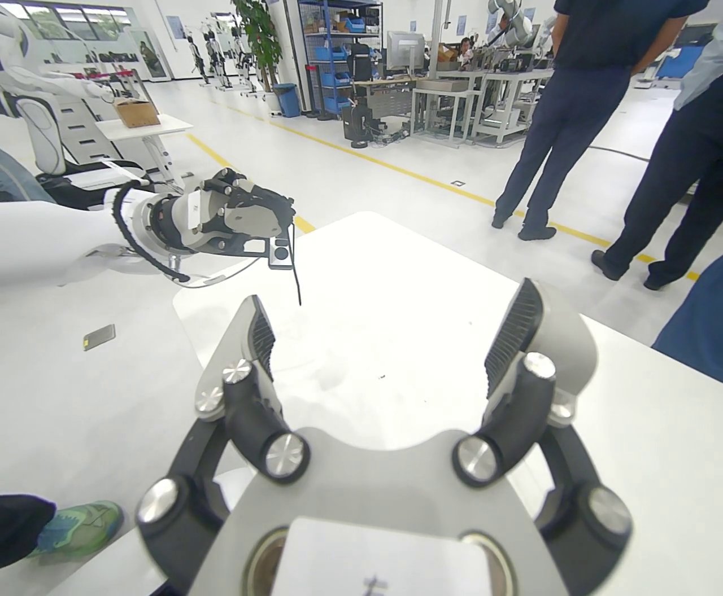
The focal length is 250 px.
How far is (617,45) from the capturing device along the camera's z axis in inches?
45.09

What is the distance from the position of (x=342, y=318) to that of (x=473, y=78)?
13.496ft

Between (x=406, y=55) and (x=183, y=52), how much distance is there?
15.863 feet

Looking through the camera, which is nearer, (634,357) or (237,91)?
(634,357)

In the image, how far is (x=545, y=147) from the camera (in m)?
1.541

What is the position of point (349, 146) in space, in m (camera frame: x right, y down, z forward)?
(-0.496, -1.928, 3.651)

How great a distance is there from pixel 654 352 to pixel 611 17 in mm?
1521

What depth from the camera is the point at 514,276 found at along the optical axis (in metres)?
1.597

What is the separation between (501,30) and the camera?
9.555 feet

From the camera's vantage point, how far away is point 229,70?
5.518m

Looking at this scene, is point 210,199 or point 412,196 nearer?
point 210,199

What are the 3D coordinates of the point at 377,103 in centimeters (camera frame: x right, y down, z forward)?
(-9.5, -262.1, 375.0)

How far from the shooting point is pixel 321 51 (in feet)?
13.449

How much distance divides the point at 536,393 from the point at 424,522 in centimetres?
4.2

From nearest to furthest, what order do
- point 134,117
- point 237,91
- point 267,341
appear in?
point 267,341 < point 134,117 < point 237,91

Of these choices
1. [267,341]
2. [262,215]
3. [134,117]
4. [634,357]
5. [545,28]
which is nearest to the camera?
[267,341]

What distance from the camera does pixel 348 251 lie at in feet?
2.253

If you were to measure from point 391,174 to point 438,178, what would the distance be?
0.522 m

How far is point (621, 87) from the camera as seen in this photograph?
1.256 m

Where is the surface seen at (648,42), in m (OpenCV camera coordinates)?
(1.198, -1.069, 1.121)

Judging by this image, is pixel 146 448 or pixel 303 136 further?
pixel 303 136

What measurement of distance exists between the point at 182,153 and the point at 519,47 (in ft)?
14.921

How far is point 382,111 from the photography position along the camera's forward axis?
3.835m
